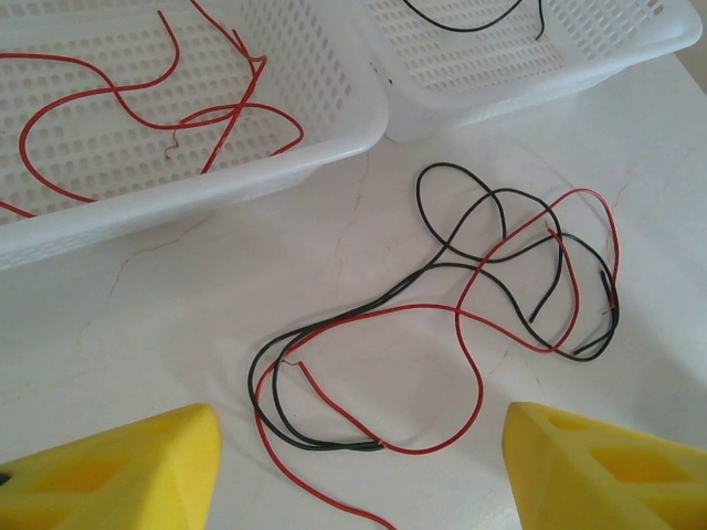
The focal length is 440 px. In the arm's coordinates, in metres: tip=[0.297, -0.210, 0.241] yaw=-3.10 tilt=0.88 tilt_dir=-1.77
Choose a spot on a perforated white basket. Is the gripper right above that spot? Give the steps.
Perforated white basket: pixel (443, 77)
Where the gripper would land: (274, 439)
Offset right in the picture ≈ 0.148 m
Offset up in the picture ≈ 0.339 m
Picture right, in the arm's axes = (cos(yaw), sin(yaw)) = (cos(-3.10), sin(-3.10)) = (-0.999, -0.042)
Picture up, in the arm's axes = (-sin(yaw), cos(yaw)) = (0.042, -0.999)
Move = offset right · picture right + offset up · picture up = 0.148 · (-0.999, -0.042) + 0.339 · (0.042, -0.999) = (-0.134, -0.345) m
Goal = tip + move = (0.297, -0.210) + (-0.134, -0.345) = (0.163, -0.555) m
Distance to move = √((-0.134)² + (-0.345)²) = 0.370 m
Lined up (within 0.02 m)? 0.370 ≥ 0.02, so no
